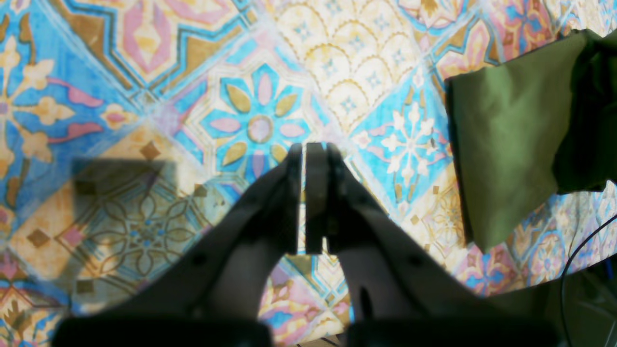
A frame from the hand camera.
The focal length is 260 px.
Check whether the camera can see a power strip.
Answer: No.
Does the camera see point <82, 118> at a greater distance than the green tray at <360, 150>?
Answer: I can't spot any green tray.
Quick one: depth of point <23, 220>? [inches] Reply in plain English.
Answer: Its depth is about 4.8 in.
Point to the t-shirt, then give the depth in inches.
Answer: <506, 144>, 9.1 in
